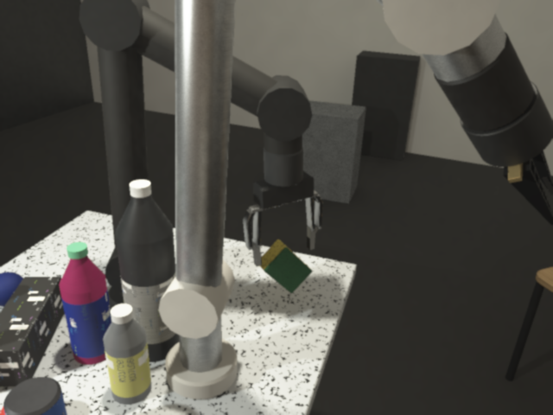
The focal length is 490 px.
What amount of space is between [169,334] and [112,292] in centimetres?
18.8

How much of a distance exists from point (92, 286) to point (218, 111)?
1.209ft

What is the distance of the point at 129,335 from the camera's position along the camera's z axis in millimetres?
708

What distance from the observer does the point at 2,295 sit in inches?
35.96

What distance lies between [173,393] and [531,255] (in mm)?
2379

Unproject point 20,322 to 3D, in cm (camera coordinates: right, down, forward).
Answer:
(-41.8, 18.7, 80.0)

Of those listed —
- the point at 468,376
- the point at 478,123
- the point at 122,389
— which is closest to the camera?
the point at 478,123

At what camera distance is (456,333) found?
2025 mm

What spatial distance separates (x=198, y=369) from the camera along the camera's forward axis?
765mm

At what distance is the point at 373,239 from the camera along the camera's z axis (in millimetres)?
2695

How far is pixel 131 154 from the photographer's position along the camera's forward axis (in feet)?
2.631

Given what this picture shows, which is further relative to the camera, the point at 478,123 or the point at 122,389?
the point at 122,389

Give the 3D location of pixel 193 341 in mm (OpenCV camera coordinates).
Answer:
(-126, 202, 741)

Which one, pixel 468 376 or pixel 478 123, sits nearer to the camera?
pixel 478 123

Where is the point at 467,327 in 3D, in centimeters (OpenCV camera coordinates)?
(80.1, 50.3, 206.2)

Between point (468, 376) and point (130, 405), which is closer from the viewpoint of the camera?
point (130, 405)

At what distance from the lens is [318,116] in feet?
9.558

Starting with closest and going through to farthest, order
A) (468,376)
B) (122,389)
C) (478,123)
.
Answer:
(478,123)
(122,389)
(468,376)

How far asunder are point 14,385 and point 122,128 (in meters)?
0.439

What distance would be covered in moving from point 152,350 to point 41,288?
243 mm

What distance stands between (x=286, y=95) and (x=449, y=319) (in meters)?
1.672

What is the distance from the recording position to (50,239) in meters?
1.178

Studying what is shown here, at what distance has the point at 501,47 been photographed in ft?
1.399
